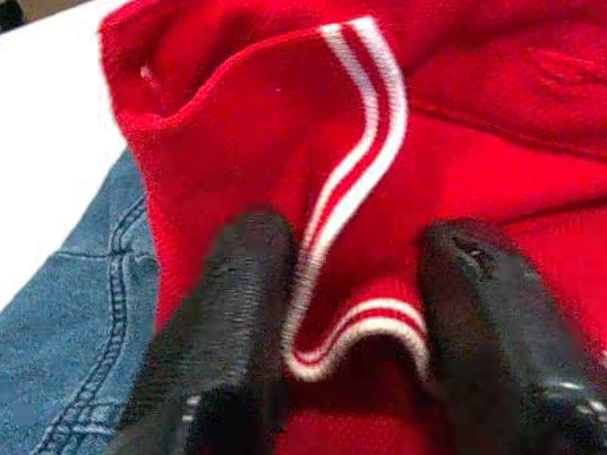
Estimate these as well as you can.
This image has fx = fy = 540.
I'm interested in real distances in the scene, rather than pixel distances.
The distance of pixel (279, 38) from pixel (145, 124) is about 2.8 centimeters.
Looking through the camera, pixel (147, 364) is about 6.3 centimeters away.
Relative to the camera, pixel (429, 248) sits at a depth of 9.0 centimeters.
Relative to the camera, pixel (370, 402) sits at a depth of 8.8 centimeters.
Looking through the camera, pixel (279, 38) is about 9.1 centimeters away.
